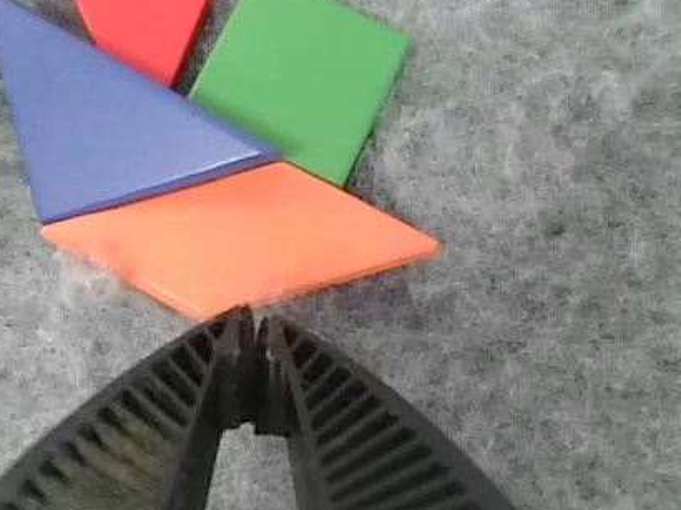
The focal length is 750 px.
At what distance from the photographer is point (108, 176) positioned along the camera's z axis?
136mm

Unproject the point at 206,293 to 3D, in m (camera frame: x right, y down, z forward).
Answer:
(-0.025, 0.007, 0.138)

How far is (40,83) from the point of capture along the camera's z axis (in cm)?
13.6

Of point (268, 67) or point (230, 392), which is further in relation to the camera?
point (268, 67)

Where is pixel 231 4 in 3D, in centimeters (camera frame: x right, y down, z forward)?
(-2.3, -5.3, 15.4)

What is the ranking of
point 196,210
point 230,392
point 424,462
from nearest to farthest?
point 424,462 → point 230,392 → point 196,210

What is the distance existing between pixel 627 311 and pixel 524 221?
0.088ft

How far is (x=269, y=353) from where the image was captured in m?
0.123

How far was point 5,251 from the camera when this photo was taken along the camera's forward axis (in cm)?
14.3

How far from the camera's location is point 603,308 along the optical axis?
0.152 meters

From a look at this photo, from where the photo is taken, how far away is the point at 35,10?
0.492 ft

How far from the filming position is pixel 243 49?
147 millimetres

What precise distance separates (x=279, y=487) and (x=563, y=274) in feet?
0.227

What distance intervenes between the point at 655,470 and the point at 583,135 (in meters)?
0.067

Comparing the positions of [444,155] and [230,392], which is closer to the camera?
[230,392]

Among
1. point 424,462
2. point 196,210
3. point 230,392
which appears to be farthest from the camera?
point 196,210

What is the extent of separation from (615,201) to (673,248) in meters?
0.015

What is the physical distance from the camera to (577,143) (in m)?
0.157

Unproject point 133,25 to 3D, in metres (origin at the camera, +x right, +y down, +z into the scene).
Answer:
(-0.041, -0.046, 0.146)

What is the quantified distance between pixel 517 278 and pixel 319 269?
0.041 m

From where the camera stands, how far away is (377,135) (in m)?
0.153
